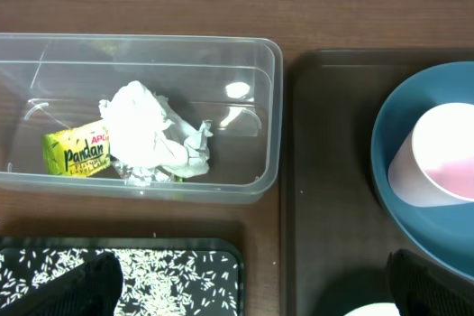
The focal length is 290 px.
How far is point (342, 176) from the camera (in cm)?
29.9
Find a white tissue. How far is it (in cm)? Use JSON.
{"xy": [156, 141], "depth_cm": 25.3}
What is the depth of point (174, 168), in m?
0.273
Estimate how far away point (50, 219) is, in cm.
30.5
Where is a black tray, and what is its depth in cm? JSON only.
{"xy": [214, 254], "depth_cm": 28.1}
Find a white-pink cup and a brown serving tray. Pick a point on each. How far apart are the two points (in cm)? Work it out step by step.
White-pink cup: pixel (457, 166), depth ~ 26.0 cm
Brown serving tray: pixel (342, 235), depth ~ 28.0 cm
Difference in the image plane ~ 11.7 cm
Depth difference = 28.0 - 26.0 = 2.0 cm
Distance = sqrt(difference in the image plane**2 + depth difference**2) = sqrt(11.7**2 + 2.0**2) = 11.9 cm
